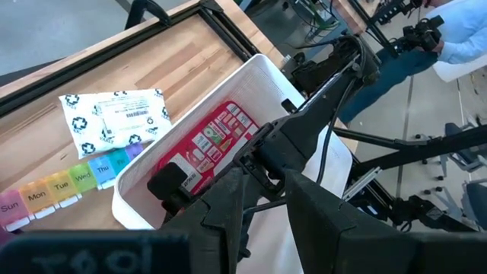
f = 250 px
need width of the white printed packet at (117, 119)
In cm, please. 10.7 cm
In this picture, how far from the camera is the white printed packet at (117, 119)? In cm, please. 45.7 cm
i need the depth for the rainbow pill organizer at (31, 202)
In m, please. 0.367 m
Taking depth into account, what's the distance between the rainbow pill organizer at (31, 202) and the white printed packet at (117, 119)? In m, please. 0.181 m
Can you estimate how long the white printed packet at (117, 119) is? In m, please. 0.174 m
